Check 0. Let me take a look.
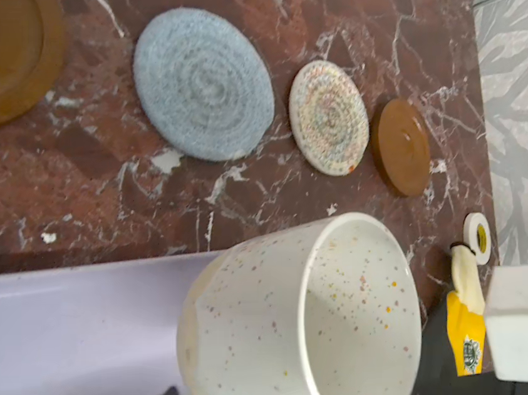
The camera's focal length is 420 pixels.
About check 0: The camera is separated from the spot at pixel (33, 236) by 26.0 centimetres.
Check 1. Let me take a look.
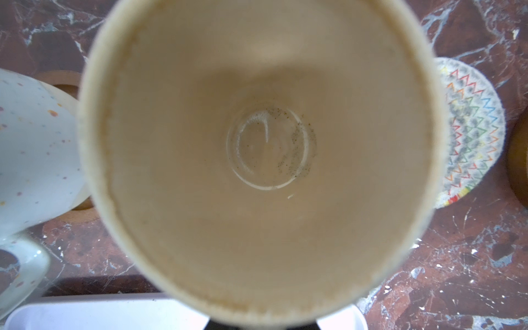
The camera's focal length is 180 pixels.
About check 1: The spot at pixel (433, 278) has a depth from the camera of 15.7 centimetres.
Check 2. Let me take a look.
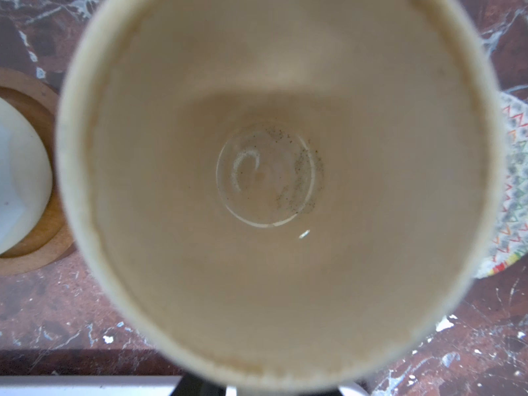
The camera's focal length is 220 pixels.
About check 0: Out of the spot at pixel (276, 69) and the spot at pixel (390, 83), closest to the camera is the spot at pixel (276, 69).
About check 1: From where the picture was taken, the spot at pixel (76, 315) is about 16.6 centimetres away.
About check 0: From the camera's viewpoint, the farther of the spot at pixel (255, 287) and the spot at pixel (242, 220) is the spot at pixel (242, 220).
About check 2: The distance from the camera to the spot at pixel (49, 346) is 14.0 centimetres.
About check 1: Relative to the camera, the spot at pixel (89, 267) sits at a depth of 16.5 centimetres.
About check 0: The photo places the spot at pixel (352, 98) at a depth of 42.6 centimetres.
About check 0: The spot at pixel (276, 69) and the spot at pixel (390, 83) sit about 18.2 centimetres from each other.
